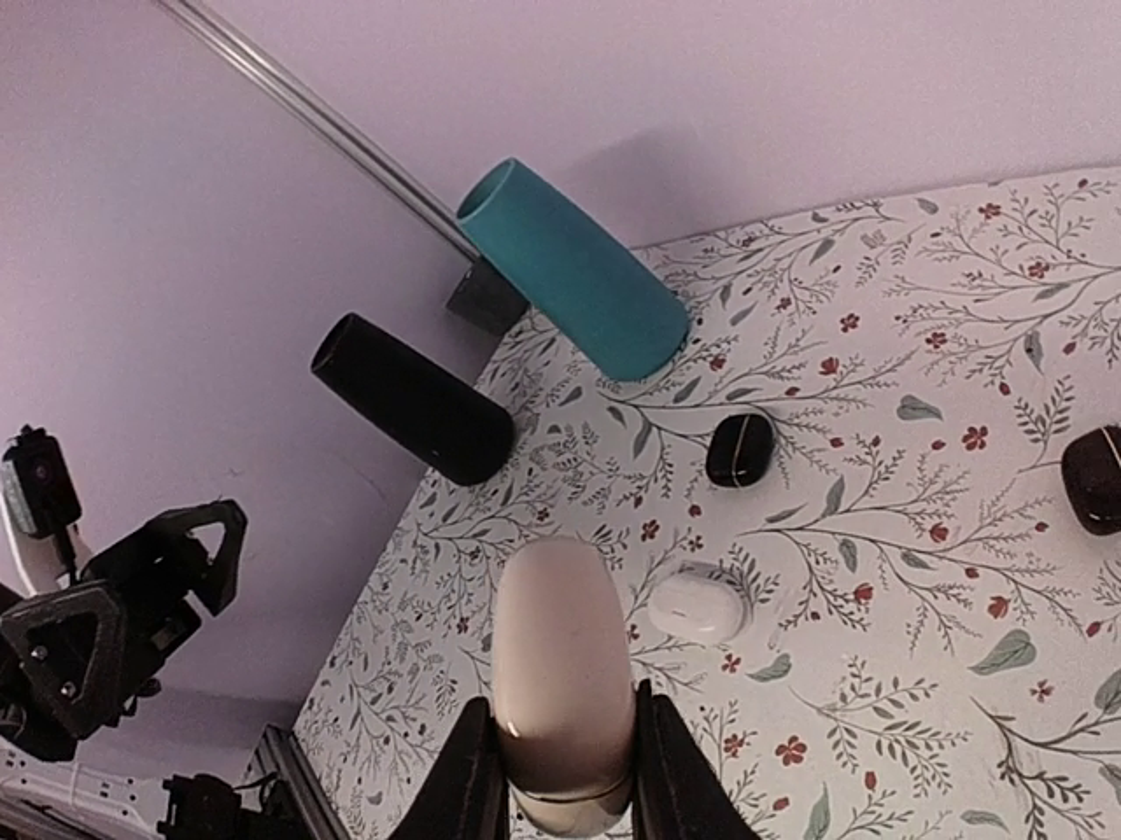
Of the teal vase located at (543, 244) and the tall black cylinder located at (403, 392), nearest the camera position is the teal vase.
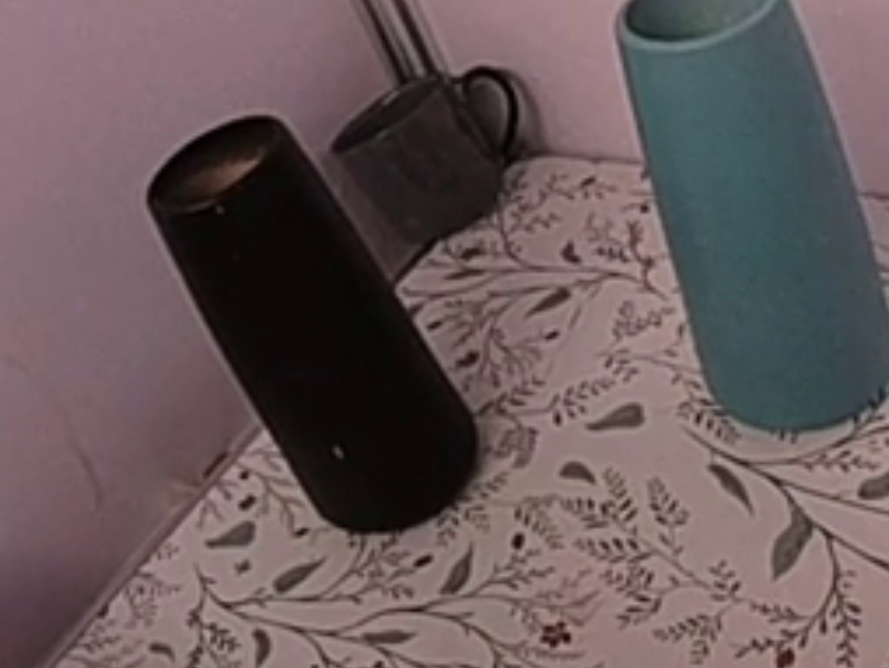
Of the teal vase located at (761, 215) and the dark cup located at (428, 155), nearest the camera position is the teal vase.
